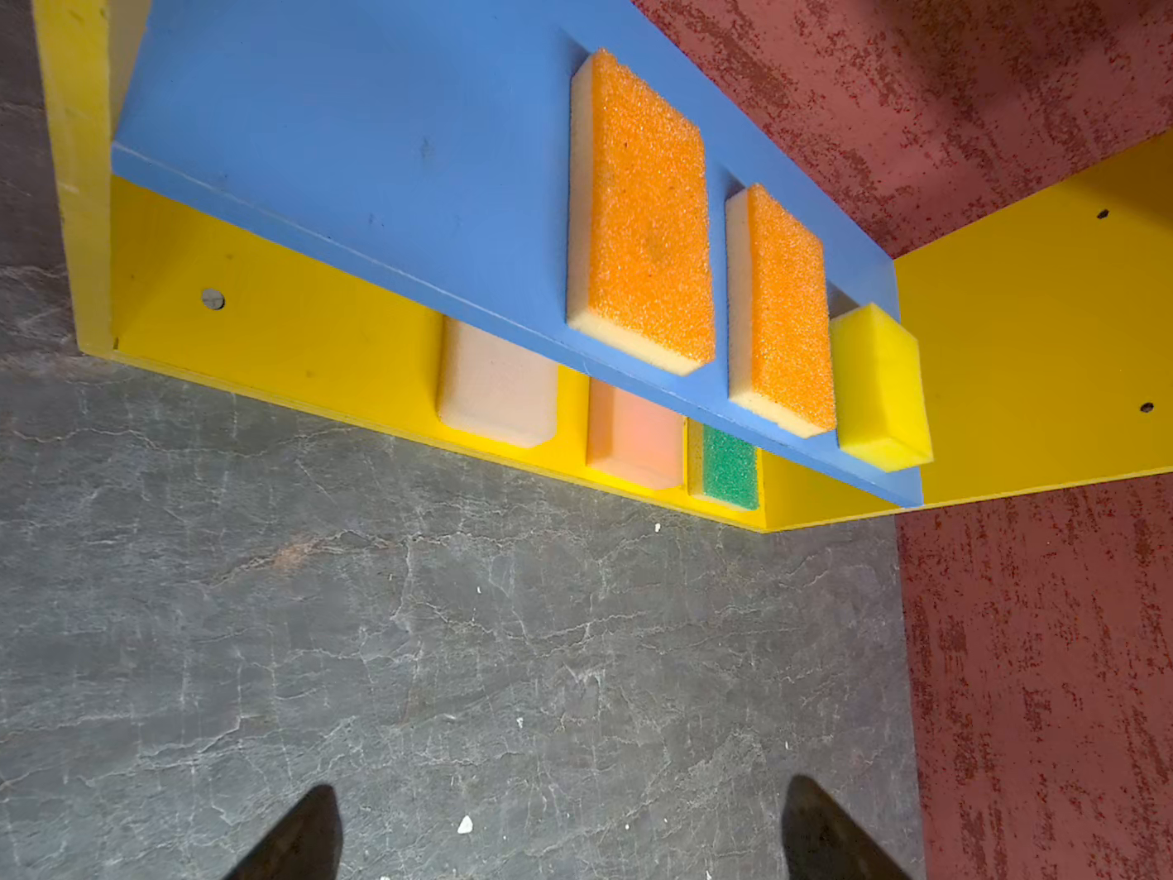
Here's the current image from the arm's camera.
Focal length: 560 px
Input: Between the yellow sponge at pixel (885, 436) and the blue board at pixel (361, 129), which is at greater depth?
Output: The yellow sponge.
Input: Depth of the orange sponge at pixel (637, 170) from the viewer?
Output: Roughly 23.7 centimetres.
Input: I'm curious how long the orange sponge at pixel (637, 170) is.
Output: Roughly 11.9 centimetres.
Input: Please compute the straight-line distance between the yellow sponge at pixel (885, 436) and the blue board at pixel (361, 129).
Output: Roughly 31.0 centimetres.
